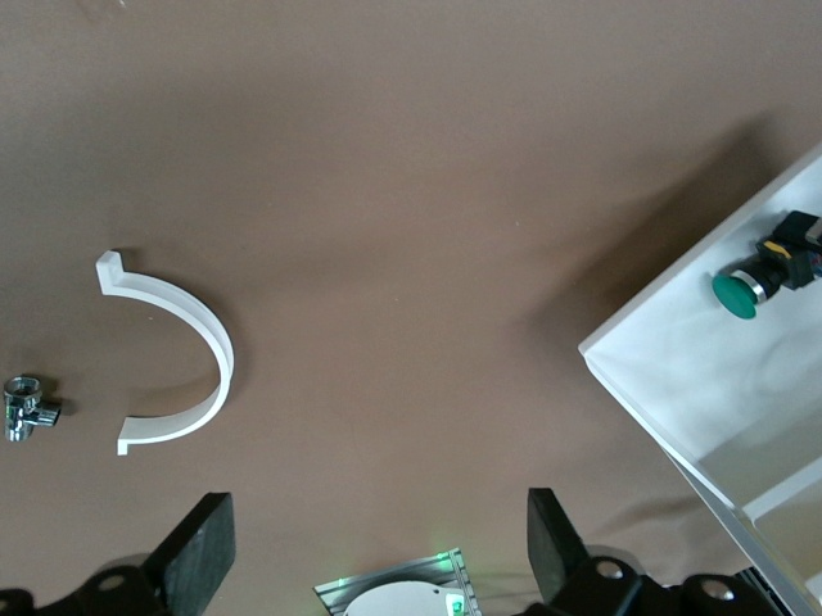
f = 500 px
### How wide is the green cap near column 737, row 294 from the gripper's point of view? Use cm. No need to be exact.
2

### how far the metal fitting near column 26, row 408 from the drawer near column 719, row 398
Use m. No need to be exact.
0.60

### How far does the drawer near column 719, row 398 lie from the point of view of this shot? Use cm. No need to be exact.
45

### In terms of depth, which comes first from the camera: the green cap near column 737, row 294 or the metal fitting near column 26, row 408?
green cap

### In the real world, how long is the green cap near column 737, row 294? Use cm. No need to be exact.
4

